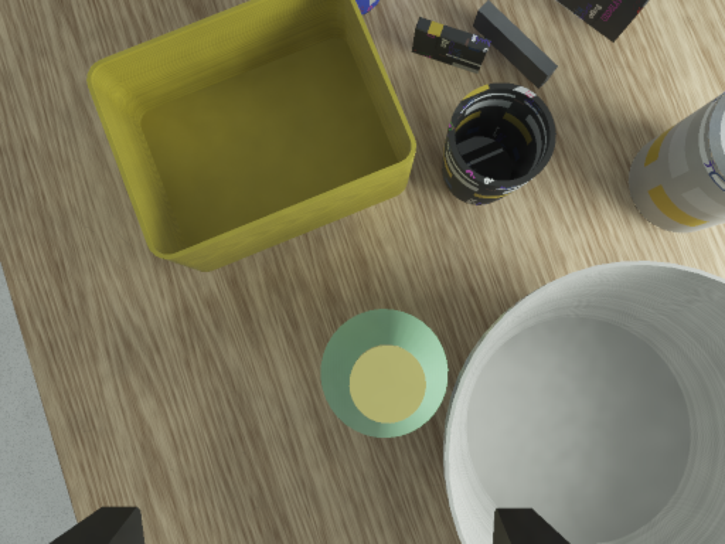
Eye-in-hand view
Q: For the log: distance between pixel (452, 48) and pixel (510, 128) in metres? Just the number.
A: 0.072
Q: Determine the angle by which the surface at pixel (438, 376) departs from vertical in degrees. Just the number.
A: 25
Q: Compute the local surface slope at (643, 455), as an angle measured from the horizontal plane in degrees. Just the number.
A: 0
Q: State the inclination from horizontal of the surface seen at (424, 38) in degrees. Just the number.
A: 89
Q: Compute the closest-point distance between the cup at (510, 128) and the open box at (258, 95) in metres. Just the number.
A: 0.020
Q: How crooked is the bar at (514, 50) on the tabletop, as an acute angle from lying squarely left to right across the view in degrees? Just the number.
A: 46
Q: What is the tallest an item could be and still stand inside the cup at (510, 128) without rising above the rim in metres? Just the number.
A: 0.075
